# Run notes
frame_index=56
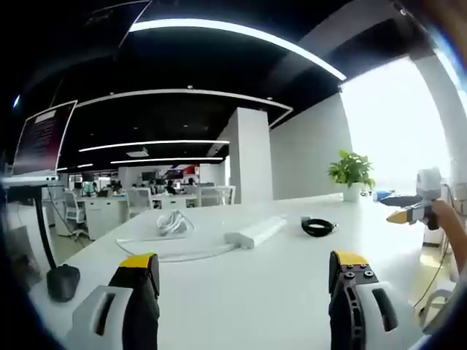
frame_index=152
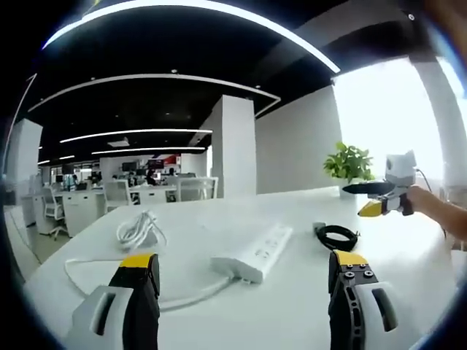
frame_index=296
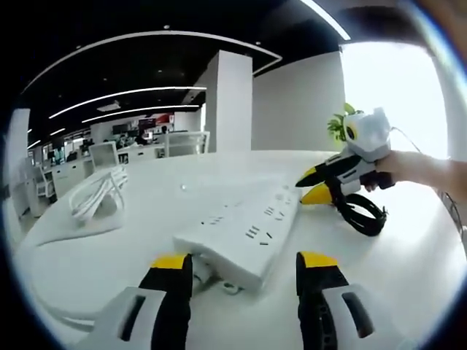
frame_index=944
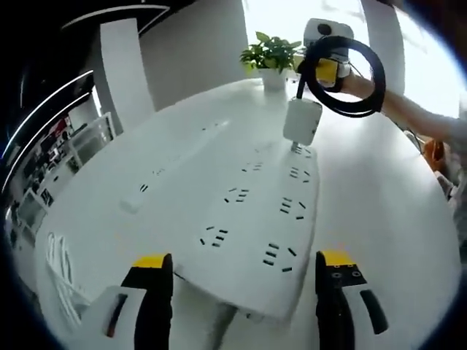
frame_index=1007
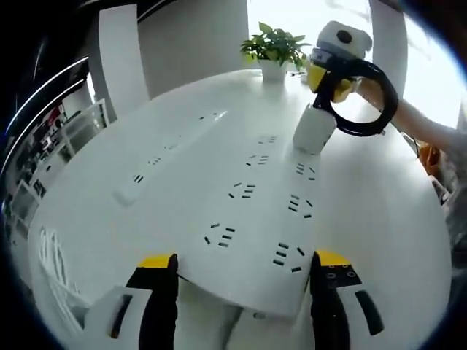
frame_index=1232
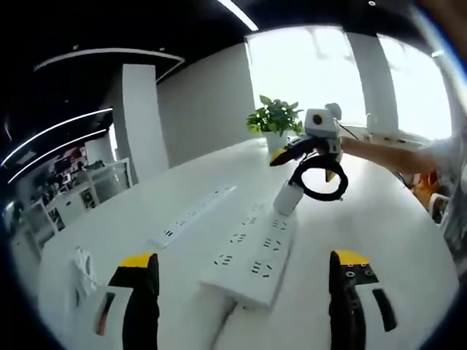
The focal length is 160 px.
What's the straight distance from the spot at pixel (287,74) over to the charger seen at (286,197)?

2.344 meters

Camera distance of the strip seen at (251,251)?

0.183 meters

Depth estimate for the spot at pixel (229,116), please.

2.375 meters

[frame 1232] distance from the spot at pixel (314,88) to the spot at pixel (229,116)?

1.433 meters

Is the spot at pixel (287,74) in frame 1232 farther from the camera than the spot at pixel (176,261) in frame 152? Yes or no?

yes

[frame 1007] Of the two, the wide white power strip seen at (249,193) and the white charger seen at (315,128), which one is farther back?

the white charger

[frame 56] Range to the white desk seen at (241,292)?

0.172 meters

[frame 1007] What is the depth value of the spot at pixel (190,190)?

0.175 meters

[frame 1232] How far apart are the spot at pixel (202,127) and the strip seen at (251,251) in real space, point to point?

2.772 meters

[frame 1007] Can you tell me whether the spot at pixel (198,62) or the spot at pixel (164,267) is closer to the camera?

the spot at pixel (164,267)

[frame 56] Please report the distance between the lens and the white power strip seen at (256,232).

0.371 meters

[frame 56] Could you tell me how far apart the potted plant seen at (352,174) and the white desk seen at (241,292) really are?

0.987 meters

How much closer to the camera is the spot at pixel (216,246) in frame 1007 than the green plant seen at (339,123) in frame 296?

0.635 meters

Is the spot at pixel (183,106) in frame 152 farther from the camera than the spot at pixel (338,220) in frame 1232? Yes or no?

yes

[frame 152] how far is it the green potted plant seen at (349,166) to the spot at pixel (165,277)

0.986 meters

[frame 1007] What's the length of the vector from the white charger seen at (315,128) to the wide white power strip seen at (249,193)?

0.105 meters

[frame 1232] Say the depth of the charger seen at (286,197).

0.243 meters

